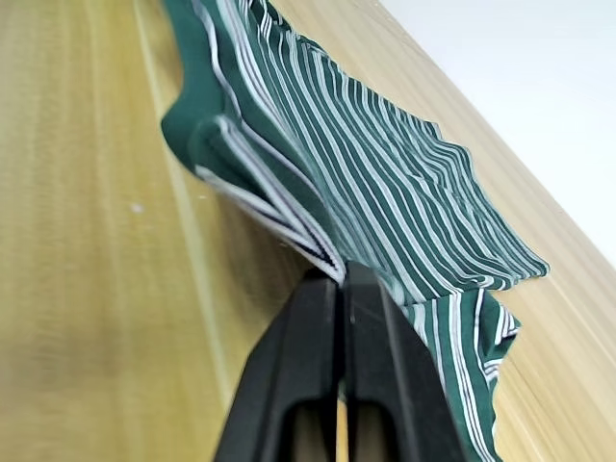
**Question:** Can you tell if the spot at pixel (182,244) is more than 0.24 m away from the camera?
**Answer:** No.

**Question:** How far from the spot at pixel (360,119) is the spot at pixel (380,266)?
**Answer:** 0.176 m.

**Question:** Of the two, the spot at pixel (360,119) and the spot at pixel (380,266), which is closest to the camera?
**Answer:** The spot at pixel (380,266).

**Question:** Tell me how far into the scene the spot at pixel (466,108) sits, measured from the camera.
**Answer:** 0.622 m.

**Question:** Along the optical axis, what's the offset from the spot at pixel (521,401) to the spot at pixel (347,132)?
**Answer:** 0.057 m.

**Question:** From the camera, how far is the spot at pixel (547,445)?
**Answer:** 0.200 m.

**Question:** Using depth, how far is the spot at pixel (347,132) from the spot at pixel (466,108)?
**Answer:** 0.500 m.

